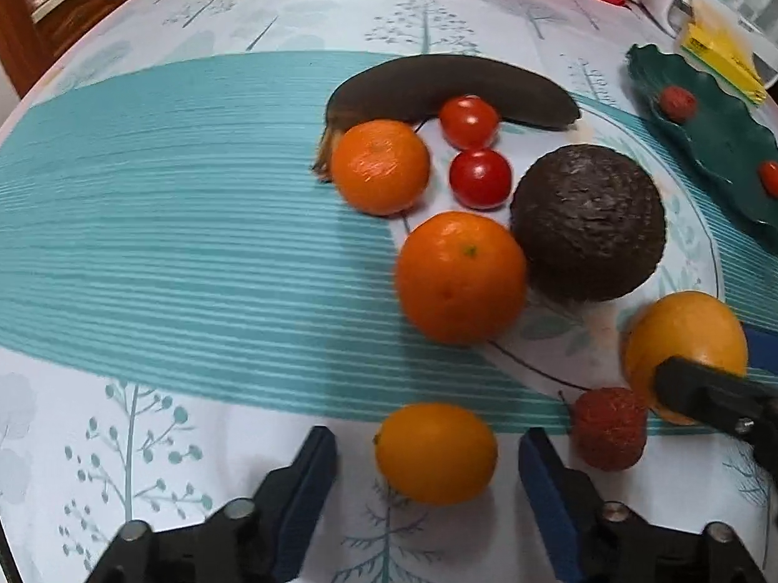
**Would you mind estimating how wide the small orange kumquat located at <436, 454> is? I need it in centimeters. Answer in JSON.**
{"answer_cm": 3.6}

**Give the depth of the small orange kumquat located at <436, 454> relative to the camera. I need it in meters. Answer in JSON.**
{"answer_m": 0.101}

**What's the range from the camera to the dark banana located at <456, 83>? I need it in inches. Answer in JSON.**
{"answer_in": 6.3}

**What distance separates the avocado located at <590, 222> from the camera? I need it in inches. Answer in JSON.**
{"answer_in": 4.3}

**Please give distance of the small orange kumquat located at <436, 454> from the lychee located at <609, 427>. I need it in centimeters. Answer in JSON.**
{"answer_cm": 5.9}

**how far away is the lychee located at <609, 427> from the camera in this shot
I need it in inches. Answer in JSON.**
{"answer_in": 4.5}

